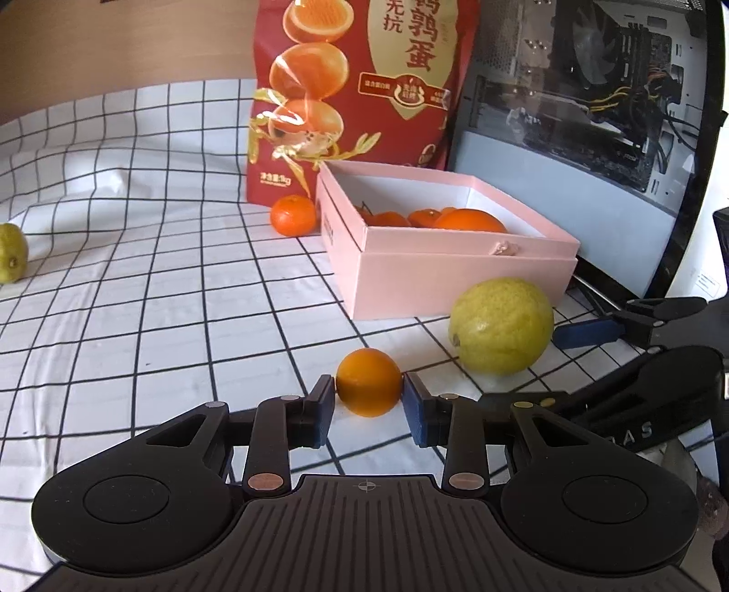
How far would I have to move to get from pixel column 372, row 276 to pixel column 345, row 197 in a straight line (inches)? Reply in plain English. The distance separating pixel column 372, row 276 and pixel column 345, row 197 is roughly 2.7 in.
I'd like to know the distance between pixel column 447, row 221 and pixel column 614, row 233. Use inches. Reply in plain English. Measured point to point, pixel column 447, row 221 and pixel column 614, row 233 are 6.7 in apart.
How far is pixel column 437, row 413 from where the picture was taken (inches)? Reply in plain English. By my estimate, pixel column 437, row 413 is 4.2 in from the camera.
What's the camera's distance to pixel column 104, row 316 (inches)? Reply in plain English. From the lens, pixel column 104, row 316 is about 7.6 in away.
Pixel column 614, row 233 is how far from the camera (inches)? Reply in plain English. From the lens, pixel column 614, row 233 is about 9.9 in away.
